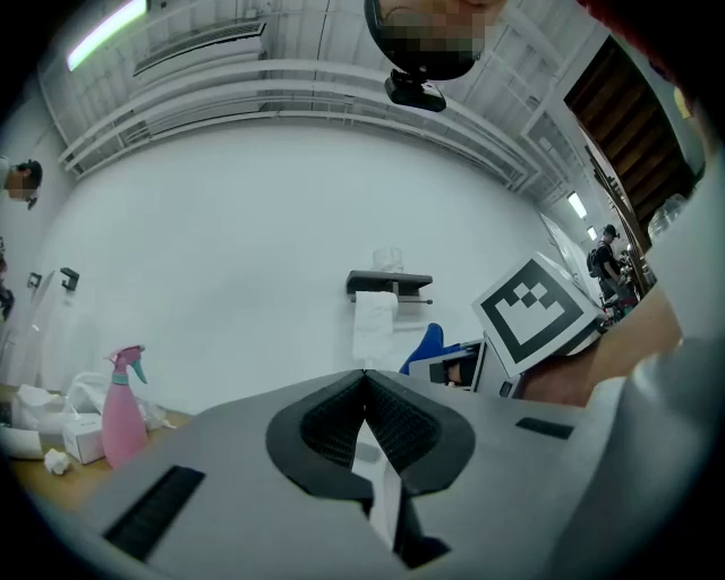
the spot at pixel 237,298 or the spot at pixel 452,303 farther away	the spot at pixel 452,303
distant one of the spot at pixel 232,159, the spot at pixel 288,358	the spot at pixel 232,159
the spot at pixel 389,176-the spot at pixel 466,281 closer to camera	the spot at pixel 466,281
